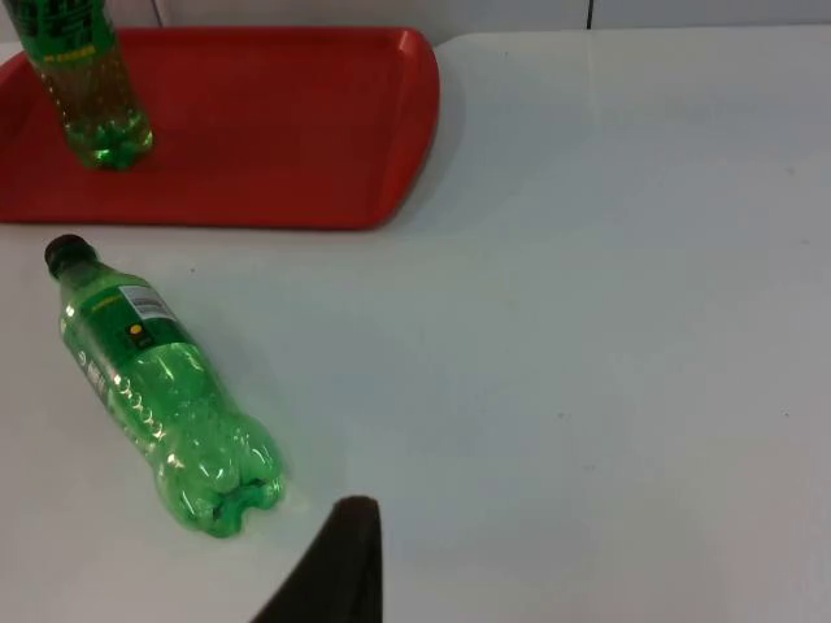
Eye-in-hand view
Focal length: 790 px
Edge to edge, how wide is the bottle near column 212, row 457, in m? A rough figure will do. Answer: 0.06 m
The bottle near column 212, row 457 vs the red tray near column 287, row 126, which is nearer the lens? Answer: The bottle
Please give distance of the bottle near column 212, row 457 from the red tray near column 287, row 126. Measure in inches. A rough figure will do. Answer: 13 in
